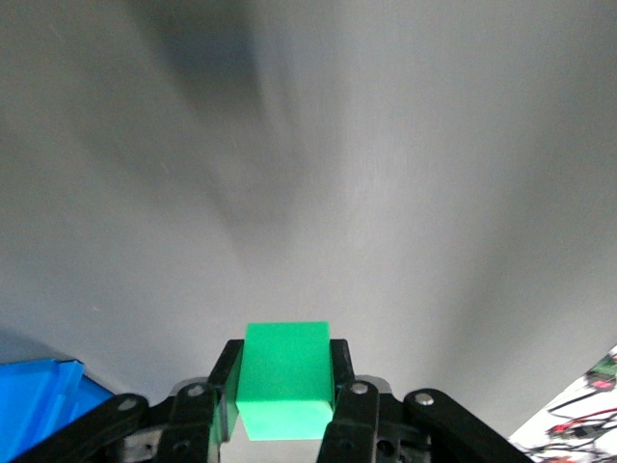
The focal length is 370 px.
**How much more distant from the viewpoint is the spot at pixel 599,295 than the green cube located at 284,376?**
~20.9 cm

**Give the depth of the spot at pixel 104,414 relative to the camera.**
~10.5 cm

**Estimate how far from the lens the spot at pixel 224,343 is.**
~38.8 cm

